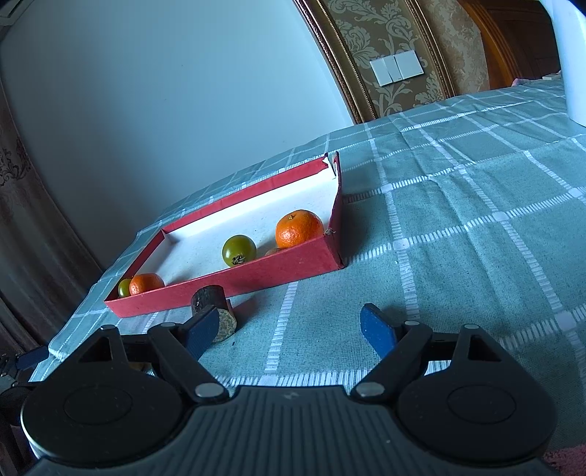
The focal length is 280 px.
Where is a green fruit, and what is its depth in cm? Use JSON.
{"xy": [239, 251], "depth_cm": 26.5}
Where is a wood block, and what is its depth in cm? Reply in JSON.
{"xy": [227, 324], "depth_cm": 20.3}
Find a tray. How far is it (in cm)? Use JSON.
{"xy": [293, 271], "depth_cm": 22.0}
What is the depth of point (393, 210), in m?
0.247
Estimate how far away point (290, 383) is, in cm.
14.6
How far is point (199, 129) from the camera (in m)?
0.843
